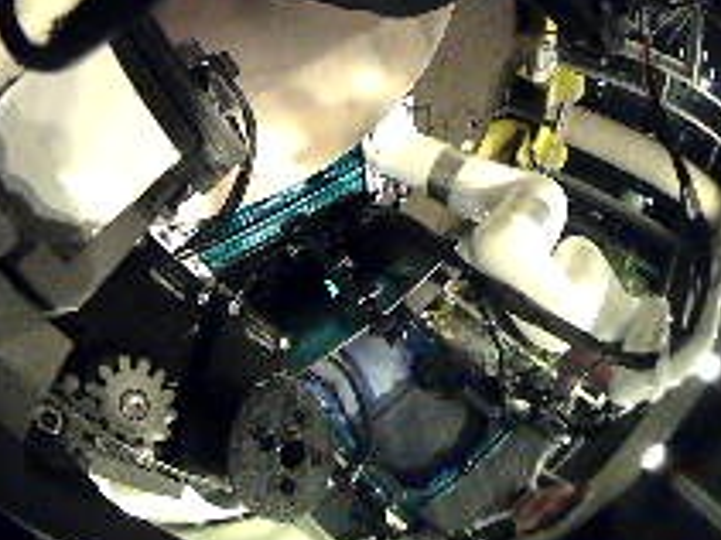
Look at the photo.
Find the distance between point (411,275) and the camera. Estimated at 424 mm.
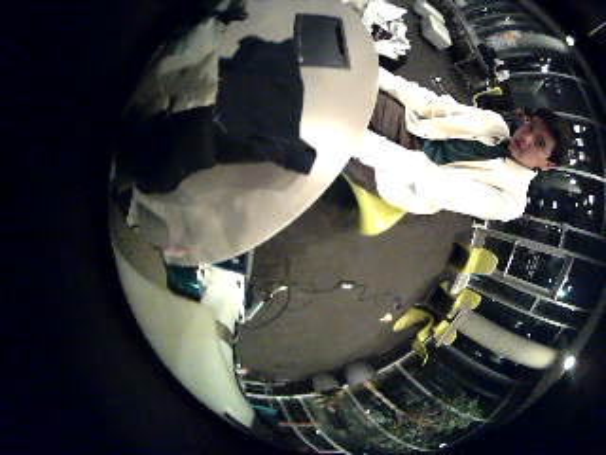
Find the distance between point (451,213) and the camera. Estimated at 2007 mm.
